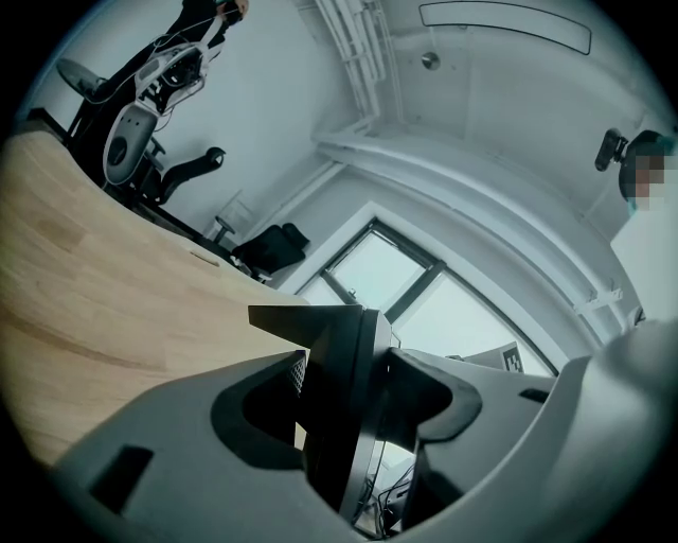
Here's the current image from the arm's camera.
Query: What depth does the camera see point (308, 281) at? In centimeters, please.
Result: 176.2 centimeters, roughly.
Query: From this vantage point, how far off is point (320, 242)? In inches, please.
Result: Roughly 62.4 inches.
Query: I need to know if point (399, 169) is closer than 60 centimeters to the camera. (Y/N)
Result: N
